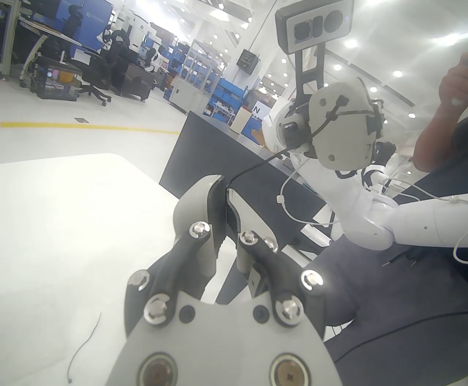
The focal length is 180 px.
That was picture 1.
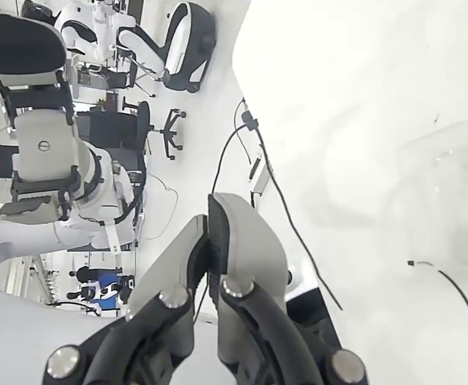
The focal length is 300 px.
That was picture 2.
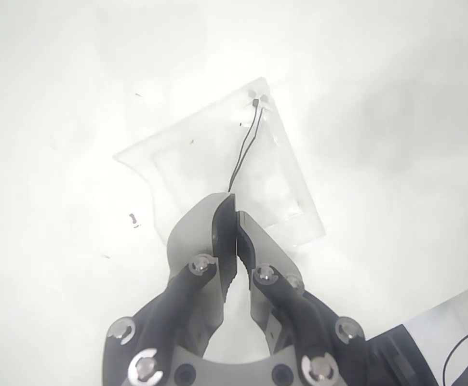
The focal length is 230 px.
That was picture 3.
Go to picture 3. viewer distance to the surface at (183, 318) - 0.070 metres
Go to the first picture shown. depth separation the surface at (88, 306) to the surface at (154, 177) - 1.698 metres
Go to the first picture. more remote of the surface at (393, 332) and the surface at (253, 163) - The surface at (253, 163)
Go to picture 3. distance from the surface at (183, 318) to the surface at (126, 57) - 0.167 metres
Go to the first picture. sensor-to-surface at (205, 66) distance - 4.845 metres
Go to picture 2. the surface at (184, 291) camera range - 0.081 metres
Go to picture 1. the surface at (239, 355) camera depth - 0.050 metres
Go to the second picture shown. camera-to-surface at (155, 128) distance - 3.601 metres
